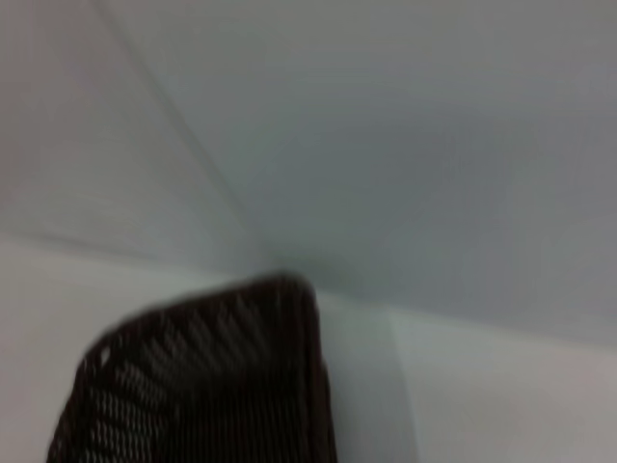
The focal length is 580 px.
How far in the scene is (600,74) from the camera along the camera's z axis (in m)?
0.230

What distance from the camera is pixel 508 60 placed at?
24.0 centimetres

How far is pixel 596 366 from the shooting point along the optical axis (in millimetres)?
415

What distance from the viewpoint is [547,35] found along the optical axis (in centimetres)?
22.4

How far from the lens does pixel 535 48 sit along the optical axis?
9.08 inches
